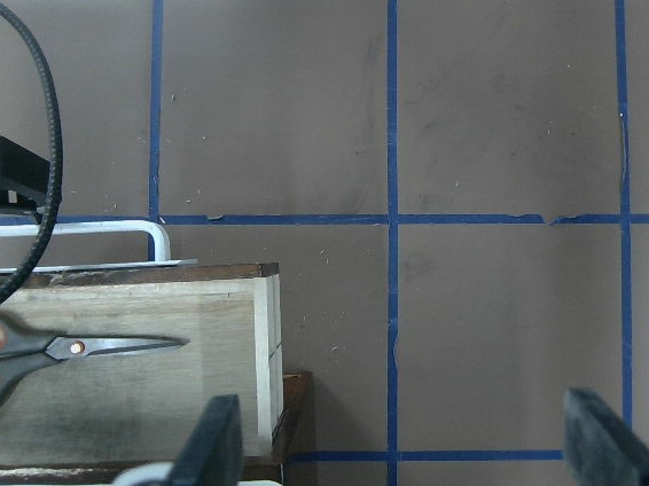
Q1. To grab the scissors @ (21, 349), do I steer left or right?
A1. Left, judging by the image.

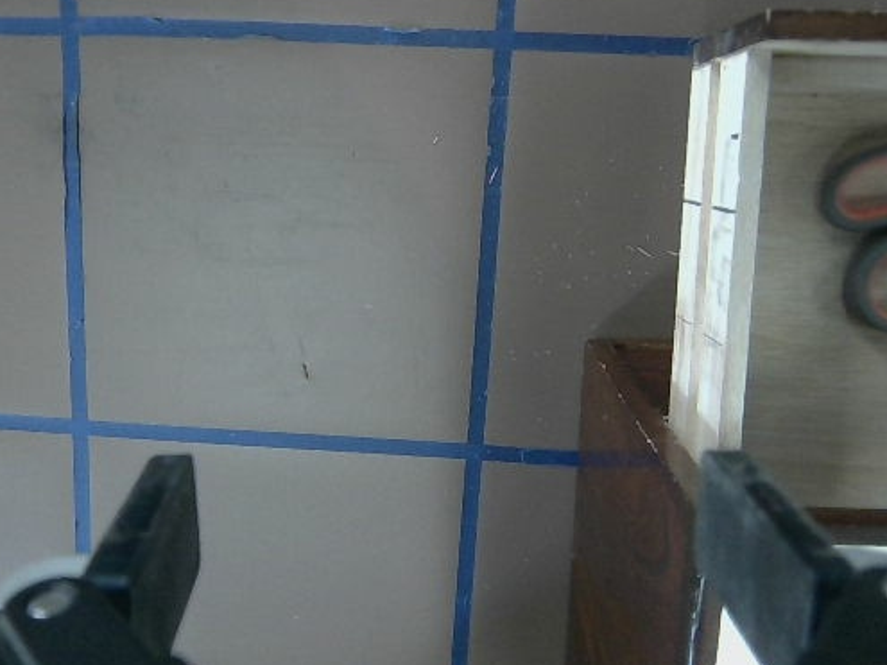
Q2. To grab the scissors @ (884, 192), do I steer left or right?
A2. Right, judging by the image.

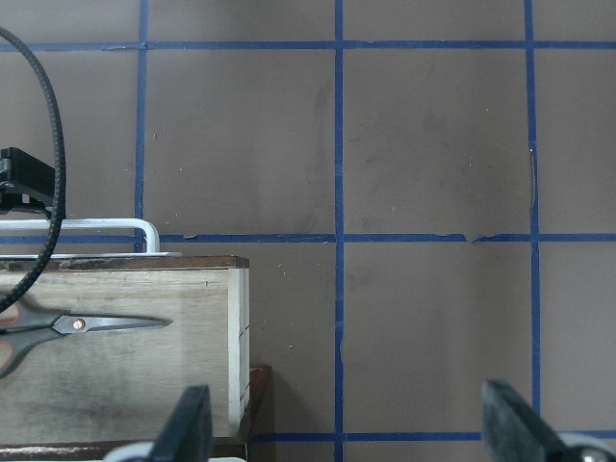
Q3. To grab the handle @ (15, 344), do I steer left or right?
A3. Left, judging by the image.

